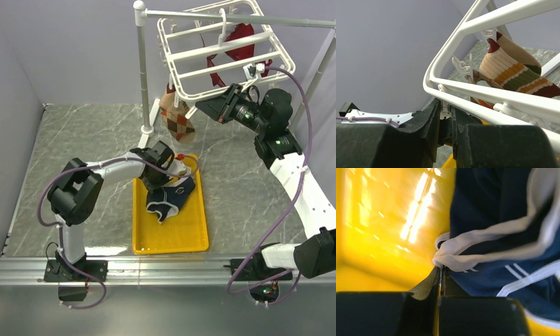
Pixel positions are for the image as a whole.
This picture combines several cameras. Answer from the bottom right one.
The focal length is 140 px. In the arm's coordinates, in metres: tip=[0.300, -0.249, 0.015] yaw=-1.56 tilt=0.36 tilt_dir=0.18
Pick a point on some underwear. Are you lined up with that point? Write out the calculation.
Underwear: pixel (493, 210)
Spot straight below the gripper: (442, 266)
Offset right in the image ≈ 0.043 m
Offset up in the image ≈ 0.066 m
Image right, in the arm's axes = (cos(yaw), sin(yaw)) = (cos(-1.56), sin(-1.56)) = (0.011, -1.000)
Image up, in the arm's axes = (-sin(yaw), cos(yaw)) = (1.000, 0.011)
Move = offset right · image right + offset up · image up = 0.043 · (0.011, -1.000) + 0.066 · (1.000, 0.011) = (0.066, -0.042) m
Target = tip + move = (0.300, -0.249) + (0.066, -0.042) = (0.366, -0.291) m
Length of the move = √(0.066² + (-0.042)²) = 0.078 m
Lined up (within 0.02 m)? 0.078 ≥ 0.02, so no
